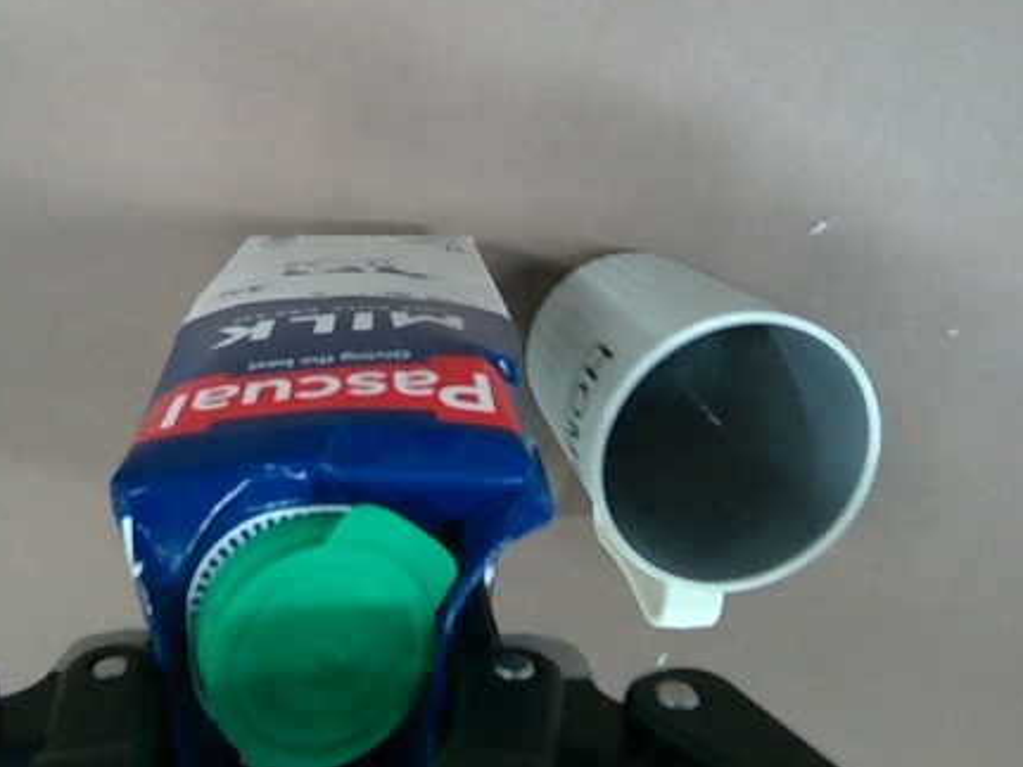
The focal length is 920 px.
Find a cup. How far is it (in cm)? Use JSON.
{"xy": [713, 416], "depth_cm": 32.4}
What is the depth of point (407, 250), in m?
0.239
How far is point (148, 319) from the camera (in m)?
0.325
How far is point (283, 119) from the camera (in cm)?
31.3
